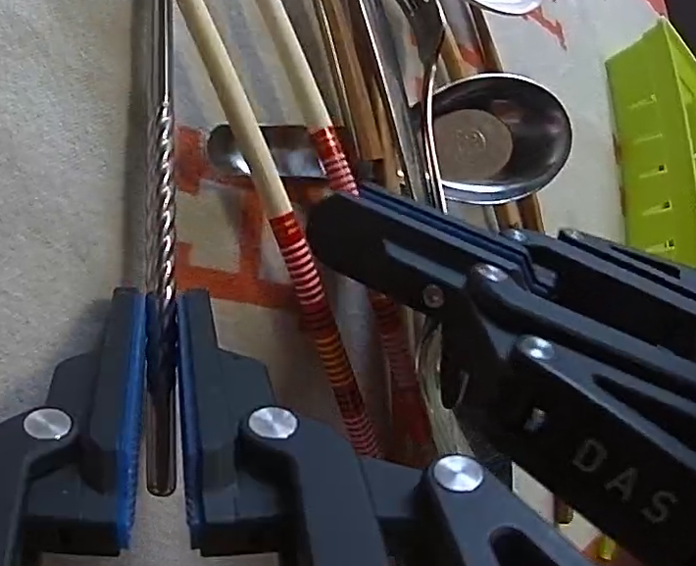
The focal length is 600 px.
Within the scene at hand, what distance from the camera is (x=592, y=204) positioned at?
0.929ft

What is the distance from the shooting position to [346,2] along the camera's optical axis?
0.544ft

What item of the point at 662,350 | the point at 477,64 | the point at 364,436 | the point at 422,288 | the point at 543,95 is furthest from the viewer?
the point at 477,64

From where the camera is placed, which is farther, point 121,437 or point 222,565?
point 222,565

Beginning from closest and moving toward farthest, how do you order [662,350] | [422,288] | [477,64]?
[662,350]
[422,288]
[477,64]

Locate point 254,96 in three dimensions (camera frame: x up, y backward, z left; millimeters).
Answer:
(49, -152, 24)

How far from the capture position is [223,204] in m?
0.14

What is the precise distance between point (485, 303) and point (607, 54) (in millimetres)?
292

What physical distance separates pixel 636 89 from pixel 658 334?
229mm

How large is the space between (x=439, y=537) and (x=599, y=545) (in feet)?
0.87

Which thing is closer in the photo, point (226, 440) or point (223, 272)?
point (226, 440)

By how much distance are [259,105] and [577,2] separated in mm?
259

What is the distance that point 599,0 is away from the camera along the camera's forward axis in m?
0.35

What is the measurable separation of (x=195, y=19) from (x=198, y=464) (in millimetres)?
100

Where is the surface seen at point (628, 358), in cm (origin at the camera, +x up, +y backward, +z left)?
(-1.6, -10.1, -5.2)

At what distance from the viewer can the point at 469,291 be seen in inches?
4.67

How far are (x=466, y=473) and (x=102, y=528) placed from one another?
48 mm

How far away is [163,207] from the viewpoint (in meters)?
0.13

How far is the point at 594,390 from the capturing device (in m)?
0.09

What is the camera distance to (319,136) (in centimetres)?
14.6

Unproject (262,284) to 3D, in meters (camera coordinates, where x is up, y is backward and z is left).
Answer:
(0.000, -0.150, 0.021)

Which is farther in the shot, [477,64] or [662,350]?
[477,64]

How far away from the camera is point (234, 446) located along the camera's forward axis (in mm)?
82
